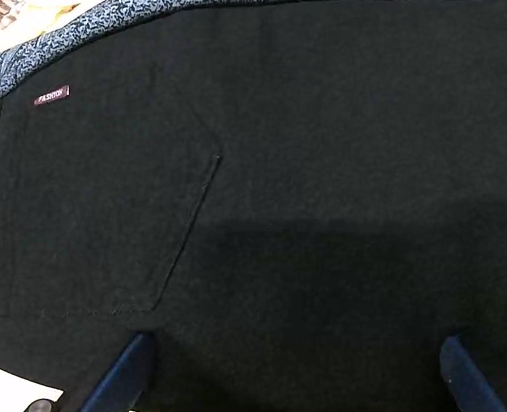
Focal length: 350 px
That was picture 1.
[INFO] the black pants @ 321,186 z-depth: 0.11 m.
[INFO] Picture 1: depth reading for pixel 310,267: 0.11 m.
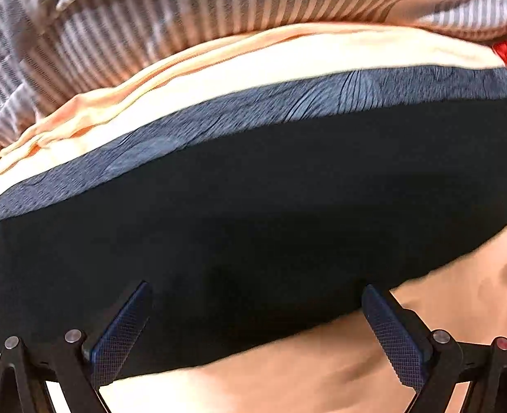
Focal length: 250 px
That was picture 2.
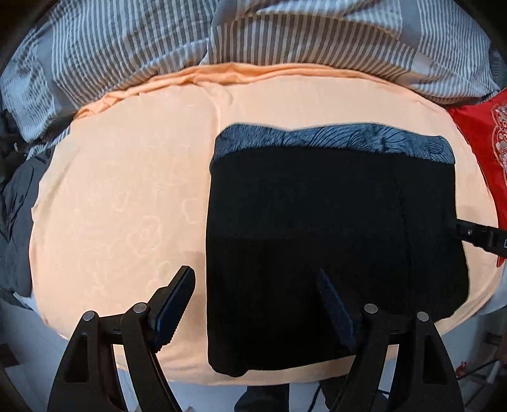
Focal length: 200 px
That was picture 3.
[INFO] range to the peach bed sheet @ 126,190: 0.22 m.
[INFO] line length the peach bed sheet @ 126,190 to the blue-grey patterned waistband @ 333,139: 0.25 m.
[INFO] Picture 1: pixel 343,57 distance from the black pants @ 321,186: 0.05 m.
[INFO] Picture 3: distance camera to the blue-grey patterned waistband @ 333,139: 0.14 m.
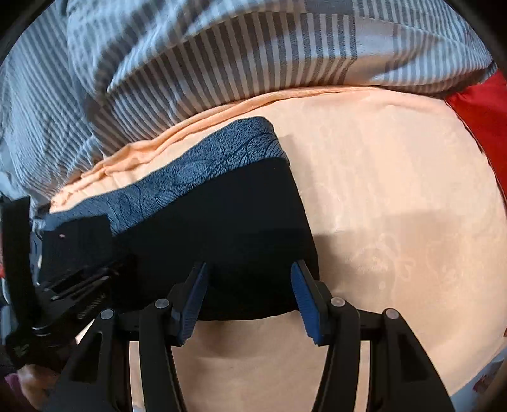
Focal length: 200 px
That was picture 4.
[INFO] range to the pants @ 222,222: 0.14 m.
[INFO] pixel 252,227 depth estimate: 0.13 m.
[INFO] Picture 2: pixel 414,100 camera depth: 0.16 m.
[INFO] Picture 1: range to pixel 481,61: 0.11 m.
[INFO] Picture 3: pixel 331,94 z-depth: 0.26 m.
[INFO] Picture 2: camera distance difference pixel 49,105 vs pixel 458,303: 0.08 m.
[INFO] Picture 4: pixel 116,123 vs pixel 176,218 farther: Pixel 116,123.
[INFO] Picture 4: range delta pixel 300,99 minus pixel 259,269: 0.08 m.
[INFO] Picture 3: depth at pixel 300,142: 0.14 m.
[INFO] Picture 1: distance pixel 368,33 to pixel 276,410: 0.14 m.
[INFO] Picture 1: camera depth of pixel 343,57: 0.12 m.
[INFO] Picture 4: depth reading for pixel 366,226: 0.15 m.
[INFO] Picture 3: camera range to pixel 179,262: 0.20 m.
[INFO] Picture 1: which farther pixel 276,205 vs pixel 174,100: Pixel 174,100.
